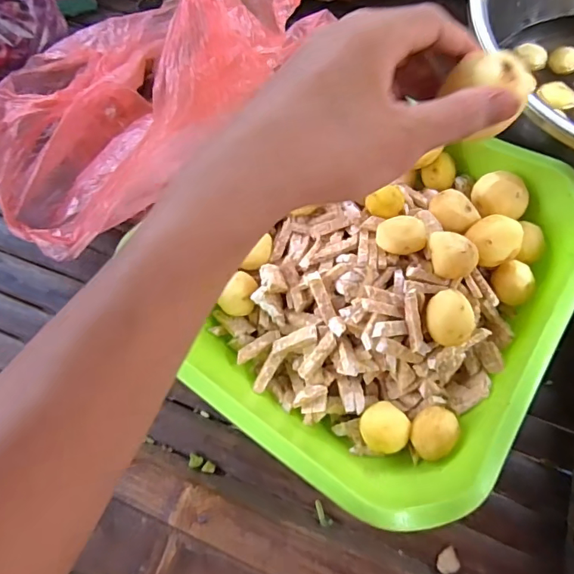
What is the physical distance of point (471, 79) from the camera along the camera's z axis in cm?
20.4

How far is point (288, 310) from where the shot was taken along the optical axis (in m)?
0.359

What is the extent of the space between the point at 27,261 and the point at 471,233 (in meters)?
0.399

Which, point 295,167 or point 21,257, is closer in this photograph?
point 295,167

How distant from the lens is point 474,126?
0.641ft

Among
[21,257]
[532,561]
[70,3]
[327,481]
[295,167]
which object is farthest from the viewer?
[70,3]

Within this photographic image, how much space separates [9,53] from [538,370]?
0.544 meters

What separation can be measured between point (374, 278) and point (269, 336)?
91mm

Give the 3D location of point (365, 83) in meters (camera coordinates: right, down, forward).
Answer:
(0.031, -0.080, 0.178)

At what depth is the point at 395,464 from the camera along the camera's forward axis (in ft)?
1.036

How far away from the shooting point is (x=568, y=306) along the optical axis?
30.3 cm

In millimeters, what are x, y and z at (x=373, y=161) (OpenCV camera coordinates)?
(36, -51, 184)

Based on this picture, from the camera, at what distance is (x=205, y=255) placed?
17.9cm

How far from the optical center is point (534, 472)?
347 millimetres

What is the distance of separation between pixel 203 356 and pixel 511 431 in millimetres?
209

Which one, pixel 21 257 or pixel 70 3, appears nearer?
pixel 21 257

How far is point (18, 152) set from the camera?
40.4 cm

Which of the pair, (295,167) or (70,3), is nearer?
(295,167)

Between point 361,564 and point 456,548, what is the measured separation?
0.066 metres

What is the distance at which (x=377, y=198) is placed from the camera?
34.1 cm

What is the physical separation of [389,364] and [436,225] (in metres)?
0.106

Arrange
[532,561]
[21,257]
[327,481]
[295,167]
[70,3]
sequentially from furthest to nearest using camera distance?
[70,3], [21,257], [532,561], [327,481], [295,167]

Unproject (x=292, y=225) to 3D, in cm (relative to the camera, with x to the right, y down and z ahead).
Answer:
(0.7, -5.1, 37.8)
